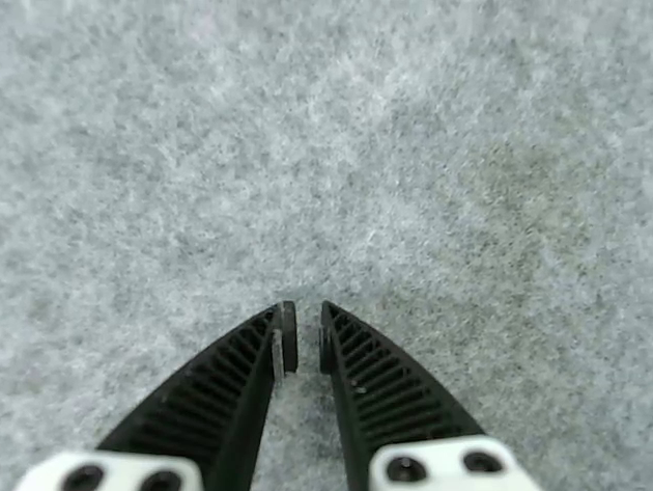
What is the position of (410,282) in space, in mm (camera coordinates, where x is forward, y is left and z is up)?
(137, -24, -11)

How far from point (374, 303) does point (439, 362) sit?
1.10 inches

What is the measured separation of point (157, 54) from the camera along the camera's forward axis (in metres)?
0.12

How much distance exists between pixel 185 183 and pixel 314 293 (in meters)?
0.05

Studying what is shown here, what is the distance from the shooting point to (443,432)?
8.3 cm

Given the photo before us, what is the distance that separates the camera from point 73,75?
4.45 inches

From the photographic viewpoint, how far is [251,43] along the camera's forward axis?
119 millimetres

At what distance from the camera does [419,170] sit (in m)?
0.13

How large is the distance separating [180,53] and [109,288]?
0.06 m

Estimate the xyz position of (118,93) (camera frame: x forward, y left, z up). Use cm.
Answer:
(11.6, 5.1, 3.7)

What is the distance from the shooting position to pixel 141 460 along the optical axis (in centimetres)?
7.2

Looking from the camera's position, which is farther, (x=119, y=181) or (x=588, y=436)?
(x=588, y=436)

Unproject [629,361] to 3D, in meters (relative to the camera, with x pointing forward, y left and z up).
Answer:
(0.155, -0.097, -0.037)

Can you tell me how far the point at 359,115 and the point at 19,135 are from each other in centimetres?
8.5

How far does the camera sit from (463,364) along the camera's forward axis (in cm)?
14.4

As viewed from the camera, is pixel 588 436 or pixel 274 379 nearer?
pixel 274 379

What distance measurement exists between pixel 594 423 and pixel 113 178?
0.533 feet

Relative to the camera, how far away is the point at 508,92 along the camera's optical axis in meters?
0.13

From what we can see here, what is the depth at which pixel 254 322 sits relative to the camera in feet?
0.38

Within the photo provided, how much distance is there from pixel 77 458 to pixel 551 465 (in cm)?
14.3
